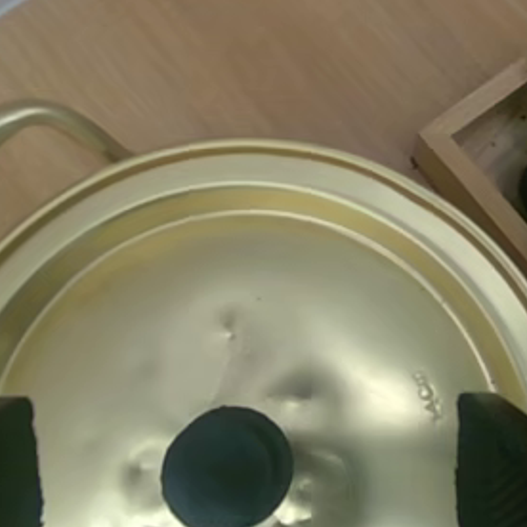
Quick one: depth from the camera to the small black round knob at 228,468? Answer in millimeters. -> 153 mm.
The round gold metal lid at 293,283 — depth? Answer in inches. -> 7.6 in.
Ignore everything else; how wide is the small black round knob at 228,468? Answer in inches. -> 1.2 in.
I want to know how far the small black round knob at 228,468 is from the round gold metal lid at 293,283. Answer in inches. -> 2.1 in.
